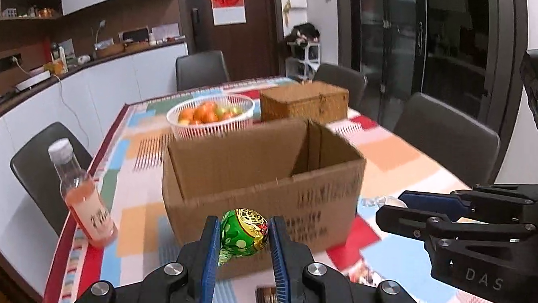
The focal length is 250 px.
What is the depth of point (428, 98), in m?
0.608
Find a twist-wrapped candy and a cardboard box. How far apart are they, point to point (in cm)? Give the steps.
Twist-wrapped candy: at (243, 227), depth ≈ 11.5 cm
Cardboard box: at (322, 102), depth ≈ 67.1 cm
Difference across the image ≈ 29.9 cm
Depth difference = 67.1 - 11.5 = 55.6 cm
Straight-line distance = √(difference across the image² + depth difference²) = √(29.9² + 55.6²) = 63.1 cm
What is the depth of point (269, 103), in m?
0.697
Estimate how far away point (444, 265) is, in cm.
7.6
